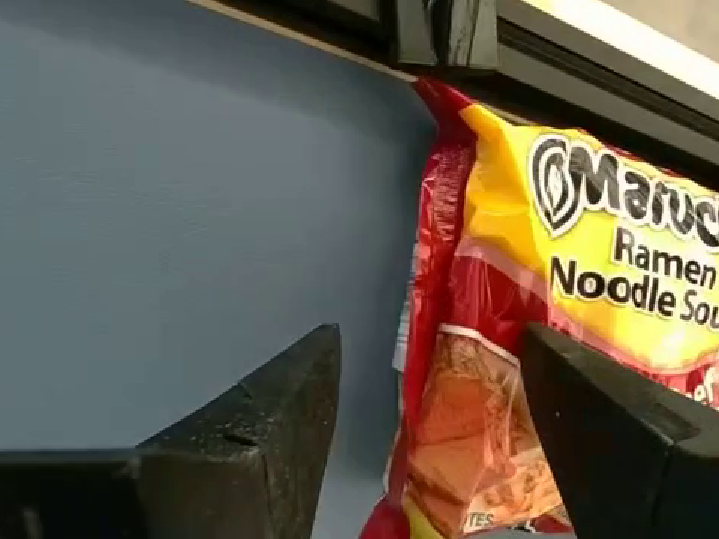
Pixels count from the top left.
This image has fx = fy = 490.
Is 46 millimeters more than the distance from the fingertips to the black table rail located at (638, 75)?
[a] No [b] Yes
a
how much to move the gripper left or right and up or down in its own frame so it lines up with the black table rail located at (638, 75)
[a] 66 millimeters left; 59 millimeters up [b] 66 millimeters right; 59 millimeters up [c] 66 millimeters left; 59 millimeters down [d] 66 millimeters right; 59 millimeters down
b
